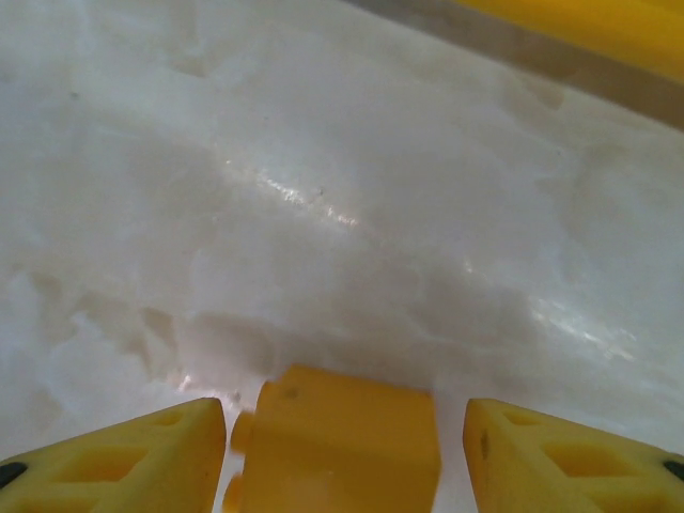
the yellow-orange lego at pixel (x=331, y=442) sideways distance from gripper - 3 millimeters left
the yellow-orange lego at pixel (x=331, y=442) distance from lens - 82 millimeters
